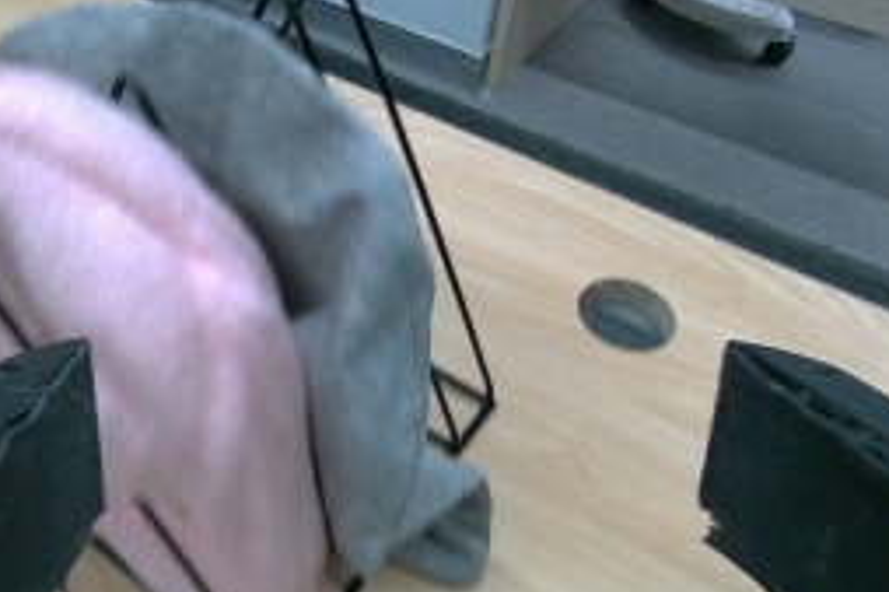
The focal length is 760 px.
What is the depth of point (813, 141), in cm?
144.8
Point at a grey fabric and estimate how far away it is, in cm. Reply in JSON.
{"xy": [281, 145], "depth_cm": 19.7}
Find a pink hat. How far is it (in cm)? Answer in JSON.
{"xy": [117, 257], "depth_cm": 17.3}
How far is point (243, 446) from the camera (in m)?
0.192
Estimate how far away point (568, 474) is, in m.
0.329
